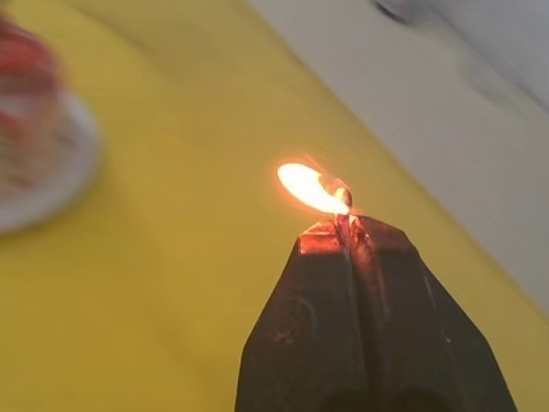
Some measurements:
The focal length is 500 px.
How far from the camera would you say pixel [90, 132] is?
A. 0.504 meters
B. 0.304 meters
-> B
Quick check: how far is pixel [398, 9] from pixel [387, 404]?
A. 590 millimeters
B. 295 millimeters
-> A
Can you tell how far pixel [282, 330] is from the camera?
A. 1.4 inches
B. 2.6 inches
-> B
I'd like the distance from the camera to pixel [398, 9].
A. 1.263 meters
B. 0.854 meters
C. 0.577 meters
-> C
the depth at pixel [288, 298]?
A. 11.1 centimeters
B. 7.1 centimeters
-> B
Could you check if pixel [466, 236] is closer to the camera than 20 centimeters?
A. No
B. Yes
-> A
